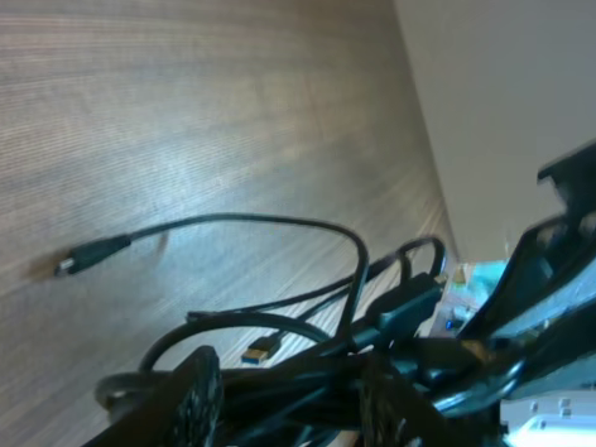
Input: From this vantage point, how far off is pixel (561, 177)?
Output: About 6.9 inches.
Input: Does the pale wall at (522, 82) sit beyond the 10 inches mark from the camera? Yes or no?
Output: yes
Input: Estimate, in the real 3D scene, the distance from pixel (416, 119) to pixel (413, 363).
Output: That's roughly 32.0 inches.
